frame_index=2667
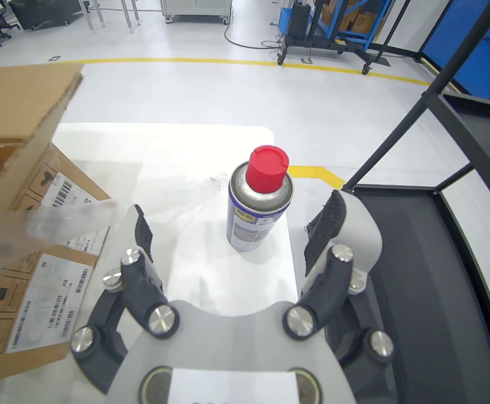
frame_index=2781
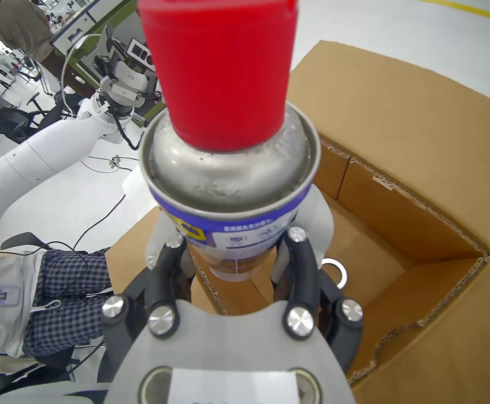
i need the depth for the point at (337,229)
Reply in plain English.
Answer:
Somewhere near 32.0 cm.
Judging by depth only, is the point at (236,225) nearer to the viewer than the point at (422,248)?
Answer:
yes
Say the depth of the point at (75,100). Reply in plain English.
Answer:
Looks like 209.9 cm.
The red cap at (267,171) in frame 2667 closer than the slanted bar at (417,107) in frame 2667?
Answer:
yes
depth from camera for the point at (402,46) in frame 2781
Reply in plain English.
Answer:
Somewhere near 112.1 cm.
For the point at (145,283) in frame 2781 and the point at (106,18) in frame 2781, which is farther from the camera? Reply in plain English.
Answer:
That's the point at (106,18) in frame 2781.
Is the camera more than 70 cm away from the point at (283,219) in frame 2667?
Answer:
no
